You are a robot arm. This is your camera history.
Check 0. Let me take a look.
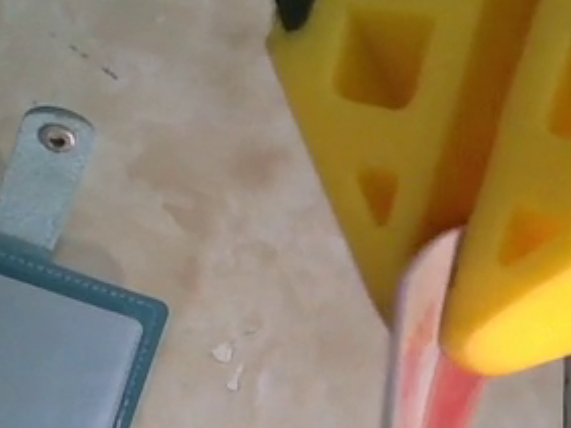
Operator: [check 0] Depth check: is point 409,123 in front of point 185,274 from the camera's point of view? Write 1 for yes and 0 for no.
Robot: 1
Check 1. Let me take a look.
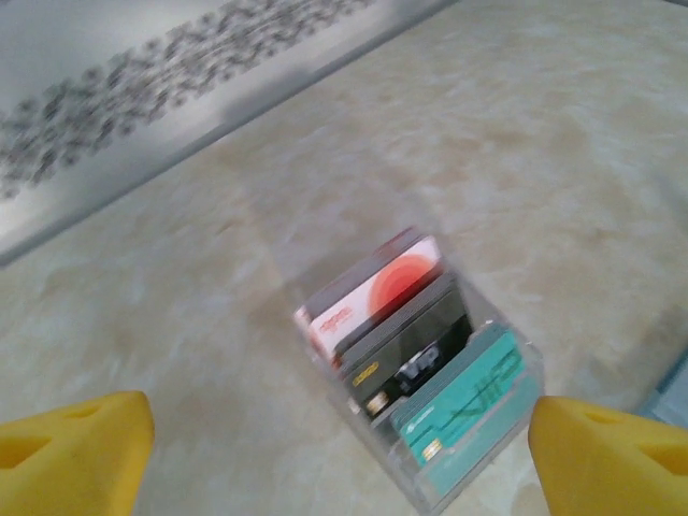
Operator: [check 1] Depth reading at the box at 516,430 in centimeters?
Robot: The box at 516,430 has a depth from the camera of 25.9 cm.
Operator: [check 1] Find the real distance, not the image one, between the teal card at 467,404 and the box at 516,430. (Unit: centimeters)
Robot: The vector from the teal card at 467,404 to the box at 516,430 has a length of 4.9 cm.
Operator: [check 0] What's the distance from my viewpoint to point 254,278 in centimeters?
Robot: From where the picture was taken, point 254,278 is about 29.5 cm away.
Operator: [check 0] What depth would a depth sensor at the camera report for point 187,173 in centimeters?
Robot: The depth of point 187,173 is 31.0 cm.
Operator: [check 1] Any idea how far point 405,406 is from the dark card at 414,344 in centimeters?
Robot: Taking depth into account, point 405,406 and the dark card at 414,344 are 3.5 cm apart.
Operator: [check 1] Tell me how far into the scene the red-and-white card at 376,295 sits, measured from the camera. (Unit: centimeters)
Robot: The red-and-white card at 376,295 lies at roughly 24.4 cm from the camera.
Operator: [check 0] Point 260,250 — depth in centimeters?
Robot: In camera coordinates, point 260,250 has a depth of 30.2 cm.
